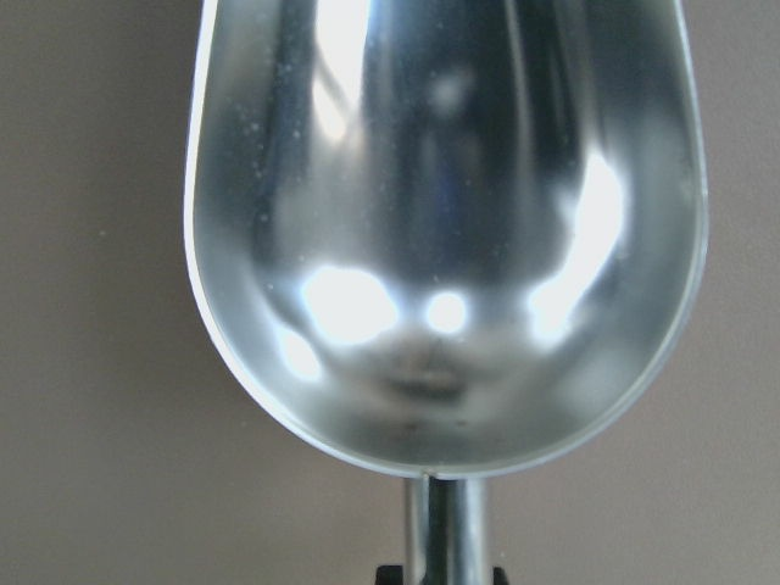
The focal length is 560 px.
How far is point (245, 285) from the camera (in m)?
0.13
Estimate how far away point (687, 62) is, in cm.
13.0
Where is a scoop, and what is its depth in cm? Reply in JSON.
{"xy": [445, 201], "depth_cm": 13.0}
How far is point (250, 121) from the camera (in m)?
0.13
